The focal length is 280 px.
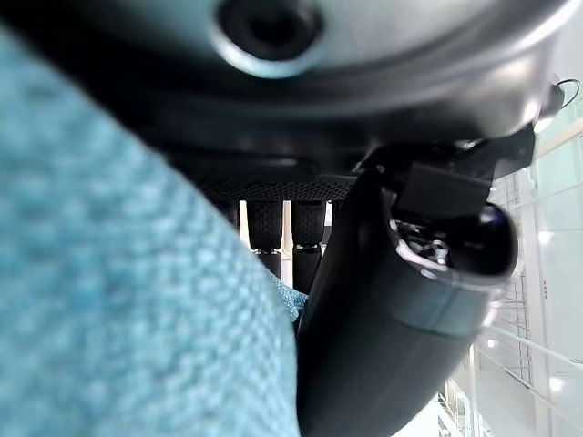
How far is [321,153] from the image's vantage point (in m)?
0.064

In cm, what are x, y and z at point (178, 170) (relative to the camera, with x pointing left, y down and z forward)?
(3.0, -1.4, 6.6)

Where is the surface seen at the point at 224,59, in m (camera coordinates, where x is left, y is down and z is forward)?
(0.012, -0.026, 0.043)

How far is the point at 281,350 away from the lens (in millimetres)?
64

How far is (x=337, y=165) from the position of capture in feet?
0.228

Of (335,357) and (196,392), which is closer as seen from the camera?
(196,392)

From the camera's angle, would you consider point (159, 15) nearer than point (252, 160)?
Yes

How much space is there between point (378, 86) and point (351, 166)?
0.076ft

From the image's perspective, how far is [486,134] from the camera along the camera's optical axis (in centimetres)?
5.9

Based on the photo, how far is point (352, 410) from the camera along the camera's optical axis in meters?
0.075

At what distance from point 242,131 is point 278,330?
0.044 metres

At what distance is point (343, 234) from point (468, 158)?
0.034 metres

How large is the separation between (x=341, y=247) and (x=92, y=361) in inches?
2.07

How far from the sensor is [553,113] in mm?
71

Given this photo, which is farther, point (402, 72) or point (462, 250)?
point (462, 250)

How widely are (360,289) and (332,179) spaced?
33 mm

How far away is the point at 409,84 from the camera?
47 millimetres

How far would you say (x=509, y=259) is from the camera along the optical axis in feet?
0.203

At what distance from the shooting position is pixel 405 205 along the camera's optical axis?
0.065 meters

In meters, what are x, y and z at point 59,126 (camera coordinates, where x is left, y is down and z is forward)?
(0.032, -0.013, 0.036)

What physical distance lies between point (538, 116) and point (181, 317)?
3.45 inches
